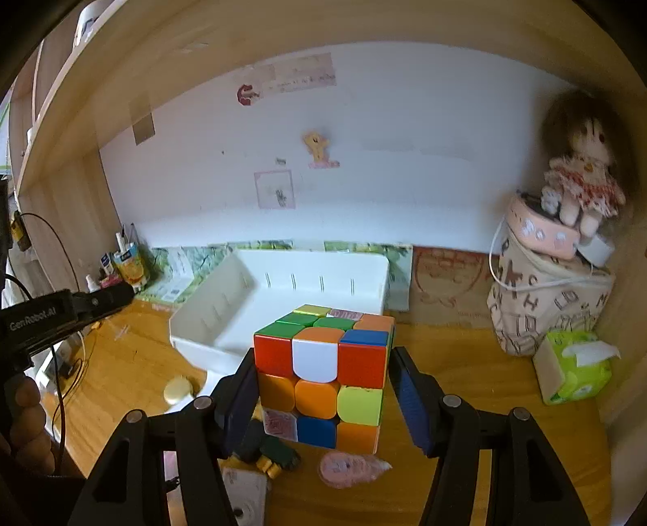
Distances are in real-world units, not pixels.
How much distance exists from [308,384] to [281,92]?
1.317 ft

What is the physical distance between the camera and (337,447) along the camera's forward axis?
0.086 meters

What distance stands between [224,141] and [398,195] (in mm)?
317

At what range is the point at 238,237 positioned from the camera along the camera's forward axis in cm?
49.9

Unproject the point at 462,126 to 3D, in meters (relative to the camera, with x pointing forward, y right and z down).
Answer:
(0.287, 0.199, -0.204)

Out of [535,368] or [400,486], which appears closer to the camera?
[400,486]

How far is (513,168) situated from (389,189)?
211mm

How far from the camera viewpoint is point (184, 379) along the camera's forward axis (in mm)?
320

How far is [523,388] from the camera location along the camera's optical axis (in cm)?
24.3

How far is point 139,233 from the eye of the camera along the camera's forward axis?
0.579 metres

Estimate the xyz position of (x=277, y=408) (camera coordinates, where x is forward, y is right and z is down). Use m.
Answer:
(0.094, -0.020, 0.062)

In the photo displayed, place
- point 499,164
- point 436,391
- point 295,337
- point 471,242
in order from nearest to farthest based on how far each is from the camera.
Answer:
point 436,391 → point 295,337 → point 499,164 → point 471,242

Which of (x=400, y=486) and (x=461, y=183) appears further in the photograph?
(x=461, y=183)

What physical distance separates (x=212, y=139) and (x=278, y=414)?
0.462 metres

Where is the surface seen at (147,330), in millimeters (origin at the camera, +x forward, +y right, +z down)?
(450, -398, 141)

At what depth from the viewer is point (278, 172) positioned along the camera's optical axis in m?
0.406

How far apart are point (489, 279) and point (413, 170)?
248 mm

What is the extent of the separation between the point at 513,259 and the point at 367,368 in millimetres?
331

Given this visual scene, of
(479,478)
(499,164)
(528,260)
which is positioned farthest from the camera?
(499,164)

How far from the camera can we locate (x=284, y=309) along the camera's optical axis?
463 millimetres

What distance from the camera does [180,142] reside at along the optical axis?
1.346 ft

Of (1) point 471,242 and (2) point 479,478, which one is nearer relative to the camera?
(2) point 479,478

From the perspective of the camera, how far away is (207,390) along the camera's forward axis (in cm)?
29.2
